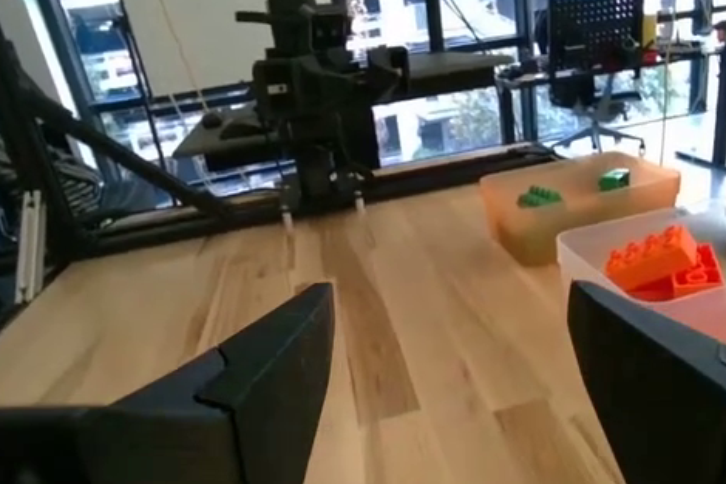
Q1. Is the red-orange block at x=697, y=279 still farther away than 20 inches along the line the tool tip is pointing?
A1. no

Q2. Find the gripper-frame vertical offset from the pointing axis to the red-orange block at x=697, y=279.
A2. The gripper should go 4.5 inches down.

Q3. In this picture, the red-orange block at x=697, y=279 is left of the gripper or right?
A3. The answer is right.

